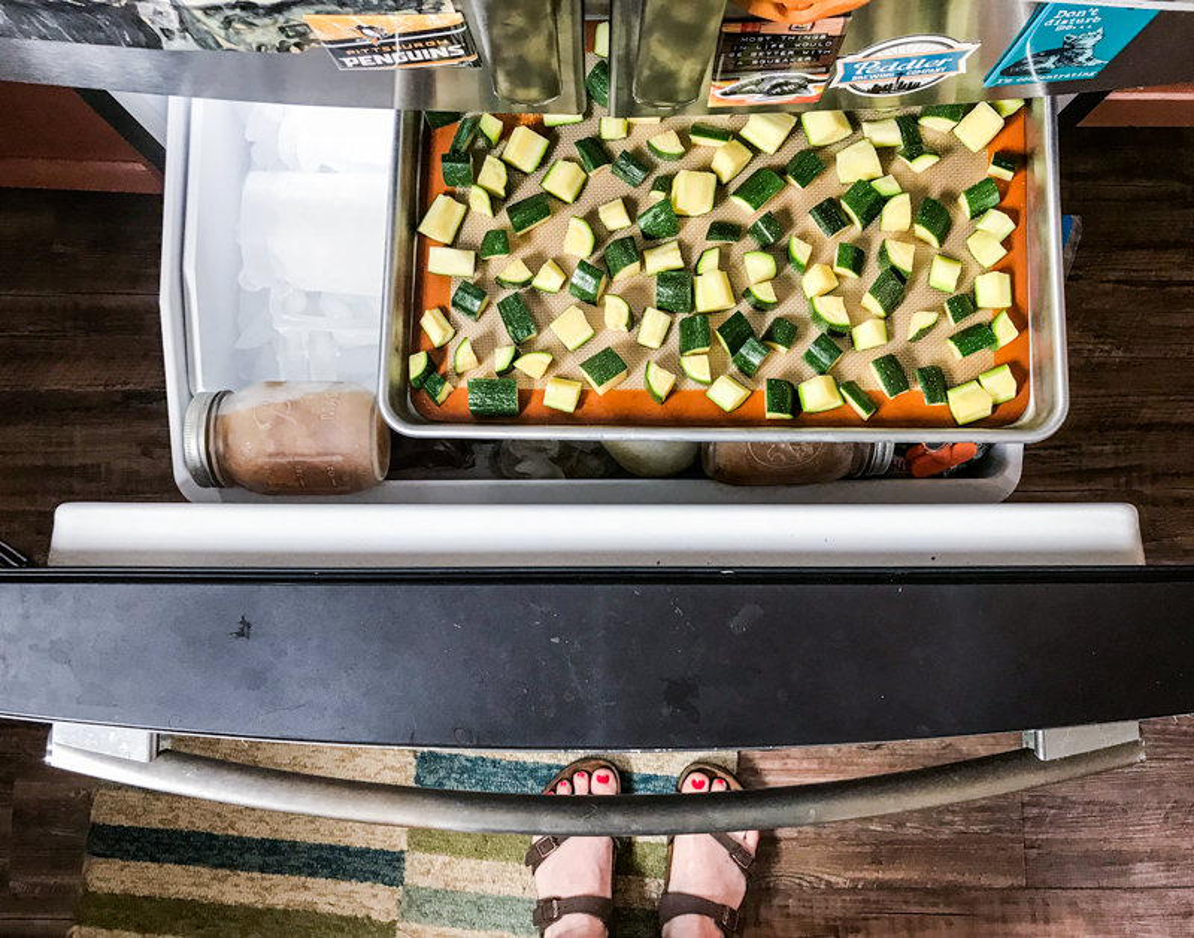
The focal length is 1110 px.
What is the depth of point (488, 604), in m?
0.59
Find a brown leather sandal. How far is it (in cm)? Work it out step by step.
Pixel: (552, 844)
Edge pixels: (542, 934), (582, 759)
Size in pixels = √((582 − 542)² + (934 − 759)²) = 180 px
Actual size ≈ 20.0 cm
Distance from the camera = focal length × actual size / size in pixels = 1110 × 20.0 / 180 = 123.3 cm
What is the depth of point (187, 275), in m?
0.84
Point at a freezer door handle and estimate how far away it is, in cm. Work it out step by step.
Pixel: (599, 813)
Edge pixels: (47, 761), (1144, 753)
Size in pixels = √((1144 − 47)² + (761 − 753)²) = 1097 px
Actual size ≈ 63.9 cm
Distance from the camera = focal length × actual size / size in pixels = 1110 × 63.9 / 1097 = 64.7 cm
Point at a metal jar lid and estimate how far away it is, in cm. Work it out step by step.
Pixel: (202, 439)
Edge pixels: (202, 391), (202, 486)
Size in pixels = 486 − 391 = 95 px
Actual size ≈ 6.8 cm
Distance from the camera = focal length × actual size / size in pixels = 1110 × 6.8 / 95 = 79.5 cm
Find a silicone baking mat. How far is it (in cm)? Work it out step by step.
Pixel: (694, 243)
Edge pixels: (417, 288), (1026, 279)
Size in pixels = √((1026 − 417)² + (288 − 279)²) = 609 px
Actual size ≈ 42.7 cm
Distance from the camera = focal length × actual size / size in pixels = 1110 × 42.7 / 609 = 77.8 cm
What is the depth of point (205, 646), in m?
0.60
